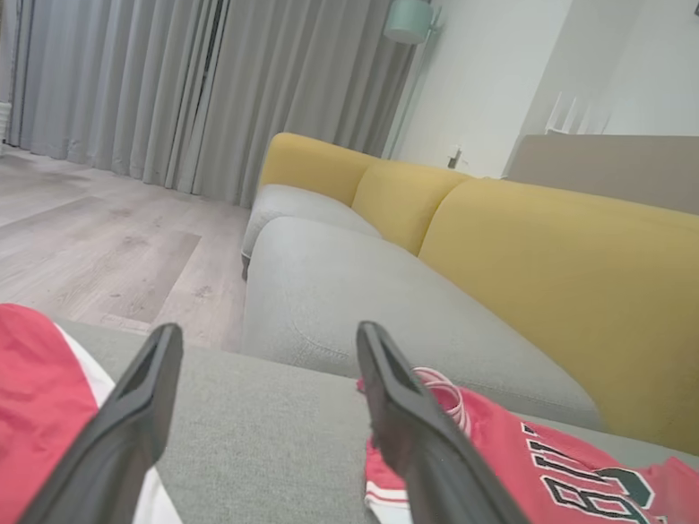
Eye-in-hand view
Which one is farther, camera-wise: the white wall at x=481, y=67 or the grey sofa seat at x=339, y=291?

The white wall

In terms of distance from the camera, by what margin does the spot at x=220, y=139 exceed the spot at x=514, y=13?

Around 120 centimeters

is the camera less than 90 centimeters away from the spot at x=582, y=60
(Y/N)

N

